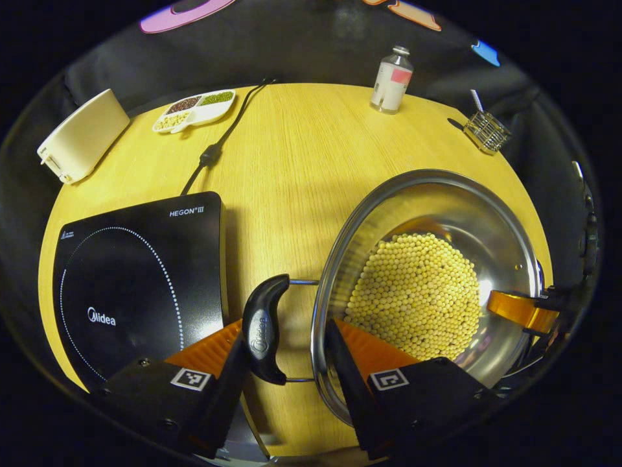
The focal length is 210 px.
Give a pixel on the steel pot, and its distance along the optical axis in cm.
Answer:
(434, 279), 17.7 cm

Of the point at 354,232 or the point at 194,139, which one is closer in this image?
the point at 354,232

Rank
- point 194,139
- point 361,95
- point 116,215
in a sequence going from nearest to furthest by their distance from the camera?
point 116,215 < point 194,139 < point 361,95

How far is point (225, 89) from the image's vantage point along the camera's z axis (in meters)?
0.314

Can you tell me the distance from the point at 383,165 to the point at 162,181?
301 millimetres

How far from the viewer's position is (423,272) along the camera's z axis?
17.9cm

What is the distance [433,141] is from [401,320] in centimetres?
34.6

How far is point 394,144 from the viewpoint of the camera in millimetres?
282

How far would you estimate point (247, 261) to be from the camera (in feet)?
0.613

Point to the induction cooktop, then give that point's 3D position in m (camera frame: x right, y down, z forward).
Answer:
(138, 285), at (-0.135, 0.047, 0.118)

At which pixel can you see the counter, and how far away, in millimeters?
(298, 168), 243 millimeters

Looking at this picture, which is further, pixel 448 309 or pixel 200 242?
pixel 448 309

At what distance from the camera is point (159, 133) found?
0.876ft

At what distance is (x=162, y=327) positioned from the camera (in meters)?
0.108

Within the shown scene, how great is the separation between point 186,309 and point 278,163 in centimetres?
21.2

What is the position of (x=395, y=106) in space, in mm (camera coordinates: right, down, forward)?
(172, -280, 308)

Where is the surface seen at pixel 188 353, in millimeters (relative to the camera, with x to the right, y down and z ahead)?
(-62, 72, 77)

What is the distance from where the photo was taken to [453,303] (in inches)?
6.47

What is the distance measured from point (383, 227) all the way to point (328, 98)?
1.132 ft

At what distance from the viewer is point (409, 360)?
0.077m
